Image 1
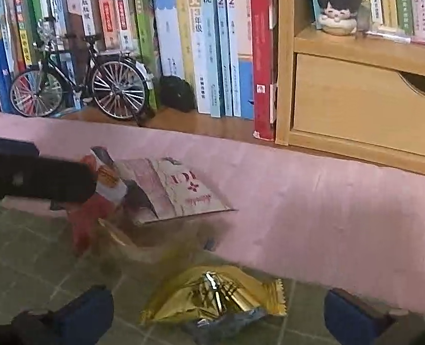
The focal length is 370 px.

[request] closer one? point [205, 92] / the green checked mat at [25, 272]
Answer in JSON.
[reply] {"value": "green checked mat at [25, 272]"}
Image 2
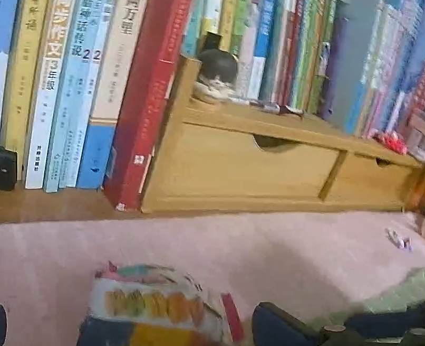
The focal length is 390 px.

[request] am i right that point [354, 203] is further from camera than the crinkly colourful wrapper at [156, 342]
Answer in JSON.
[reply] {"value": true}
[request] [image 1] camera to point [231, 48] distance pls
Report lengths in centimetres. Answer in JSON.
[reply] {"value_cm": 32.2}
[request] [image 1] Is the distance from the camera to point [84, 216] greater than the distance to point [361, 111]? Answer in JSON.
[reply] {"value": false}
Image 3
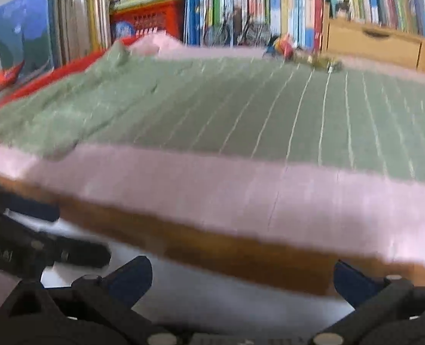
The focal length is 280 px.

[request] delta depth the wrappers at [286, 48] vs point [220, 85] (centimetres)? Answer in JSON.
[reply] {"value_cm": 9.3}
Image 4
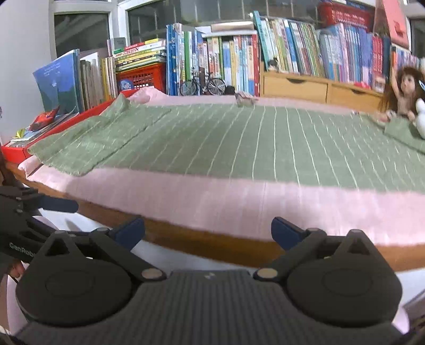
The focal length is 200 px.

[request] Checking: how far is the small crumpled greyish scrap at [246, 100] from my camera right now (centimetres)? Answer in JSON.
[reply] {"value_cm": 51.2}
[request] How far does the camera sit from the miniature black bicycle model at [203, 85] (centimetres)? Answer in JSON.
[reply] {"value_cm": 69.7}
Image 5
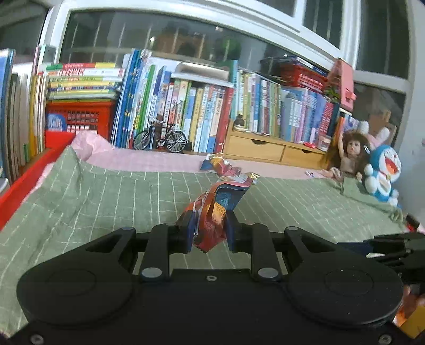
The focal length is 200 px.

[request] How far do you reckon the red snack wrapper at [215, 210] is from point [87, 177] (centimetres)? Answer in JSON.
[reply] {"value_cm": 30.8}
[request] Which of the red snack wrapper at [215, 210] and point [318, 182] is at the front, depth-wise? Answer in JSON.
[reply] {"value": "red snack wrapper at [215, 210]"}
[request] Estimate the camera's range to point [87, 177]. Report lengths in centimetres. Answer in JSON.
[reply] {"value_cm": 33.2}
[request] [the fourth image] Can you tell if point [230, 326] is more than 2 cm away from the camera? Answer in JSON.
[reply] {"value": true}
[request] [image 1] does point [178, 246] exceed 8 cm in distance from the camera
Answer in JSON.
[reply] {"value": true}
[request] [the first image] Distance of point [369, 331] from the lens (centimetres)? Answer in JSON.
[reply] {"value_cm": 9.0}
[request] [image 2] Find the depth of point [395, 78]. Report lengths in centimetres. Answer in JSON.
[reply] {"value_cm": 51.3}
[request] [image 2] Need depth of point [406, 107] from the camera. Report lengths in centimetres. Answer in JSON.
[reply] {"value_cm": 57.0}
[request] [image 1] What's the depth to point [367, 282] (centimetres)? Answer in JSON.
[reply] {"value_cm": 17.6}
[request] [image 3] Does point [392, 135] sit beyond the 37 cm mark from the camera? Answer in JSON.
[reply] {"value": false}
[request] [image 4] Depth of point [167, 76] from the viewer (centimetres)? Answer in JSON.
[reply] {"value_cm": 68.9}
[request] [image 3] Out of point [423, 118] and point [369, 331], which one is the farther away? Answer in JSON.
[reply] {"value": "point [423, 118]"}
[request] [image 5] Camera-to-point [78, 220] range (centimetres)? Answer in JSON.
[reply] {"value_cm": 23.4}
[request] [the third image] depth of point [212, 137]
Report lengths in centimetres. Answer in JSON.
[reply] {"value_cm": 27.2}
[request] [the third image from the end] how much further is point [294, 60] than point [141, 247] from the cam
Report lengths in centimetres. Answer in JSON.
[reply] {"value_cm": 27.8}
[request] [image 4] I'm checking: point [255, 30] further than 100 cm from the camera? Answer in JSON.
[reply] {"value": false}
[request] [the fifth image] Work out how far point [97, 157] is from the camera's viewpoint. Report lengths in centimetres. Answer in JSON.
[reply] {"value_cm": 45.0}
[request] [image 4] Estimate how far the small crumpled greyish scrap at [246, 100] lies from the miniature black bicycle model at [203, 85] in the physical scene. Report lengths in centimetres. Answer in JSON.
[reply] {"value_cm": 25.7}
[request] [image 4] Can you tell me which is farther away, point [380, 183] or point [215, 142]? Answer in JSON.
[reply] {"value": "point [215, 142]"}
